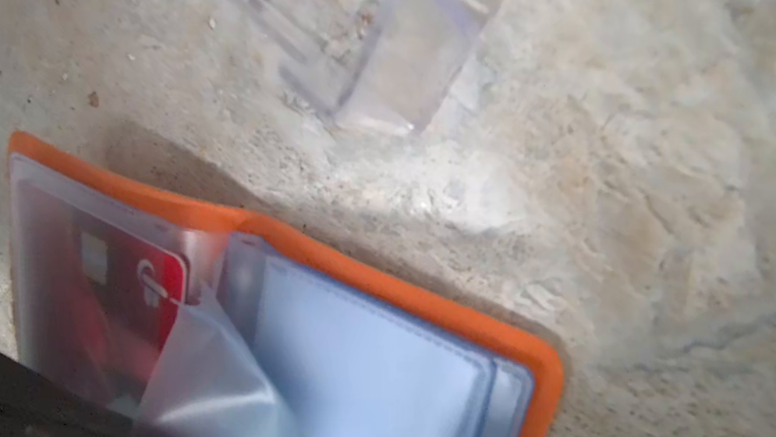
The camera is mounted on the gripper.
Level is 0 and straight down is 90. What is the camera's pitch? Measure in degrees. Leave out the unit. 59
